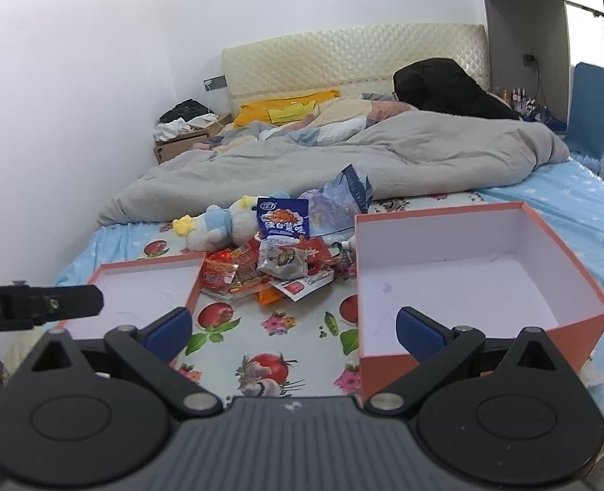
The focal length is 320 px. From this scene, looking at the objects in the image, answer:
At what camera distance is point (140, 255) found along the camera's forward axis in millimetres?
779

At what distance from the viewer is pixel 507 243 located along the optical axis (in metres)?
0.535

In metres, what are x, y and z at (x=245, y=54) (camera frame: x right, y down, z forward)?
(-0.384, -1.304, 1.871)

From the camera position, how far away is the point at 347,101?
1.284 metres

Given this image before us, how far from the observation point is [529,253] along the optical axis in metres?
0.483

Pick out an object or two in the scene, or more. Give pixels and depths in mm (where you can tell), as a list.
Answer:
- deep orange box (460, 277): 529 mm
- blue-and-white bag (283, 222): 681 mm
- shallow orange lid (148, 286): 655 mm
- crumpled clear bag (341, 200)
- blue-and-white plush toy (216, 225): 686 mm

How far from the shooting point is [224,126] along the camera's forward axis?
204.8 centimetres

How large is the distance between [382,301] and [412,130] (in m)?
0.668

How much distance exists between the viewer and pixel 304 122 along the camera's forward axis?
1.290 metres

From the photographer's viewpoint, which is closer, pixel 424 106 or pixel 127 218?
pixel 127 218

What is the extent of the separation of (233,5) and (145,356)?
7.980 ft

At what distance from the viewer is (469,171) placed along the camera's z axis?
2.476ft

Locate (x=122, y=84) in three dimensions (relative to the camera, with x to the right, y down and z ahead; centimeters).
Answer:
(-109.1, -97.3, 153.0)

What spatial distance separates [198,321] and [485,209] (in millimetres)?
564

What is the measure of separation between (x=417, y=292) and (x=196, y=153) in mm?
1052

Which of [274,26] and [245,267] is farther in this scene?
[274,26]

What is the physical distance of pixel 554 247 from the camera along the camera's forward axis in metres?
0.390

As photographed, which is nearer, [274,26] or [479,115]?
[479,115]
